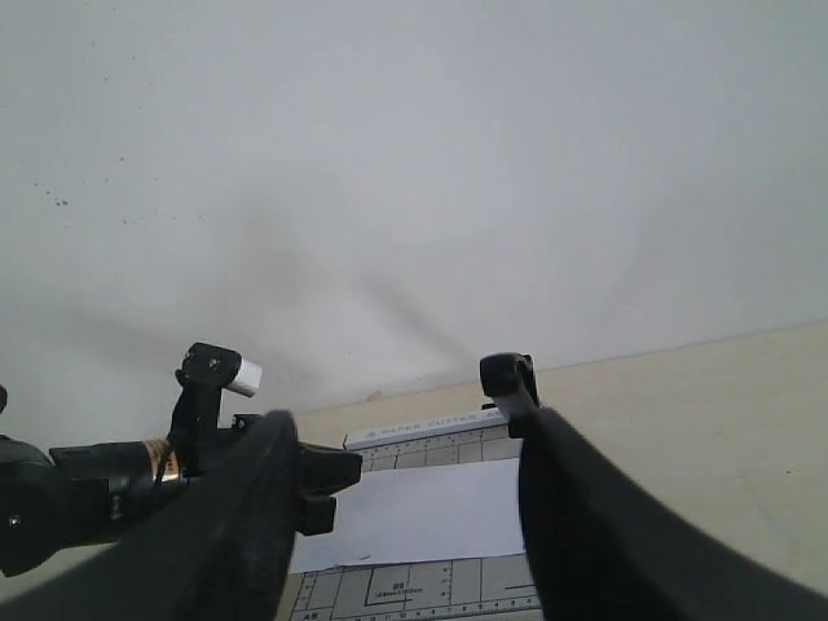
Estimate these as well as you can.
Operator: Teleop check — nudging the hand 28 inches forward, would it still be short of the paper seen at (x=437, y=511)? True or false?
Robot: False.
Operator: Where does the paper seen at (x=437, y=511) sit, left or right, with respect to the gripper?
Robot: right
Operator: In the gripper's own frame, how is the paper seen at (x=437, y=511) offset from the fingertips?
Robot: 0.9 inches right; 10.6 inches down; 11.9 inches forward.
